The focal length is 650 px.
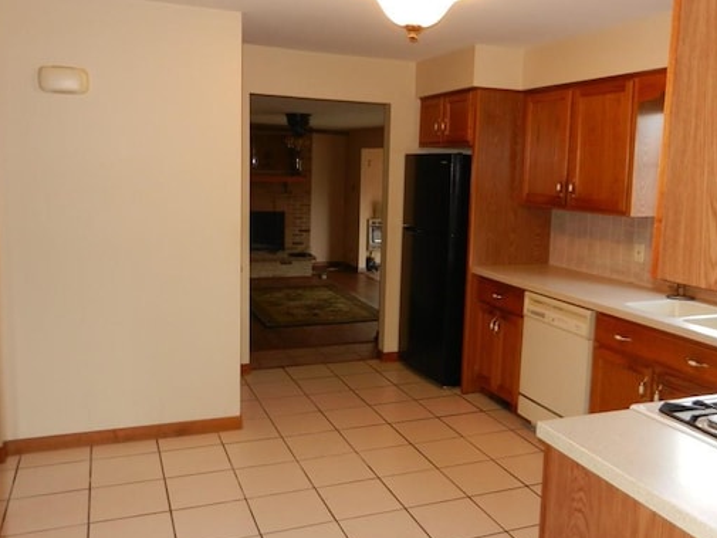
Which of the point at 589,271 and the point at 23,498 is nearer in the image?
the point at 23,498

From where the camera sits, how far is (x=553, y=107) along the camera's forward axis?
4.05 meters

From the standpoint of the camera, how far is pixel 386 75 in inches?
192

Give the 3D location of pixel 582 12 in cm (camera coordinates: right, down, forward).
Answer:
(114, -130, 321)

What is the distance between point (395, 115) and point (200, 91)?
1.83 m

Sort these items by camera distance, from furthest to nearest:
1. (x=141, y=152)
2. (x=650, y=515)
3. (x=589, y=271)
(x=589, y=271) > (x=141, y=152) > (x=650, y=515)

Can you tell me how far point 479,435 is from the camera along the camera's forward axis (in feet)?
12.4

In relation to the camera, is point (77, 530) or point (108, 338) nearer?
point (77, 530)

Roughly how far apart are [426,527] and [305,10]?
8.56ft

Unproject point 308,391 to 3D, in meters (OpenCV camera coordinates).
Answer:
(-0.34, 0.84, 4.50)

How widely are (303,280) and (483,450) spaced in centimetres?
590

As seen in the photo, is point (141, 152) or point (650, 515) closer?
point (650, 515)

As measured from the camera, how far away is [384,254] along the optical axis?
5097mm

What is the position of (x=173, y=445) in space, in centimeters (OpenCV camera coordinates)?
(-101, 96, 362)

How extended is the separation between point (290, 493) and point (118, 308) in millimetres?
1369

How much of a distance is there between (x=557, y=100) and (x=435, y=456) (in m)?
2.30

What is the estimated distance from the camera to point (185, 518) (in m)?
2.85

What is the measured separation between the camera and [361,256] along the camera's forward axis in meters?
10.2

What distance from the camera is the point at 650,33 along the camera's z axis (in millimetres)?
3247

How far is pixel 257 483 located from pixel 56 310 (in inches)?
54.5

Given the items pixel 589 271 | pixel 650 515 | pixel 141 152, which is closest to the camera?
pixel 650 515

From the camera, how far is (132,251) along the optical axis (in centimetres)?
353

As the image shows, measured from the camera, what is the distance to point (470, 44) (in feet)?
13.5
